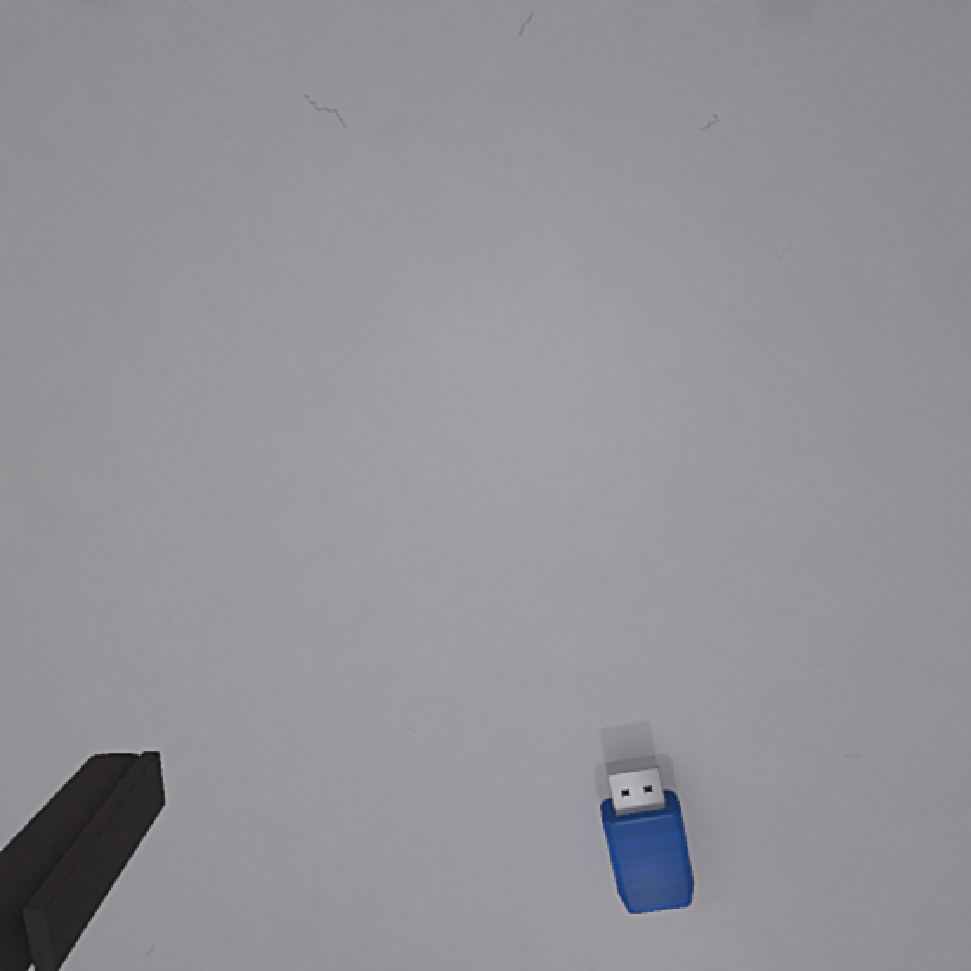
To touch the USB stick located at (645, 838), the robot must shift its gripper 25 mm to the right, 68 mm down and 67 mm forward.
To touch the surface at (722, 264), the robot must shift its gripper 32 mm to the right, 61 mm up and 73 mm forward.
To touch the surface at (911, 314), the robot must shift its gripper 69 mm to the right, 52 mm up and 73 mm forward.
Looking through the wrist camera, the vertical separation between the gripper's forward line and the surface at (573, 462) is 22 mm up.
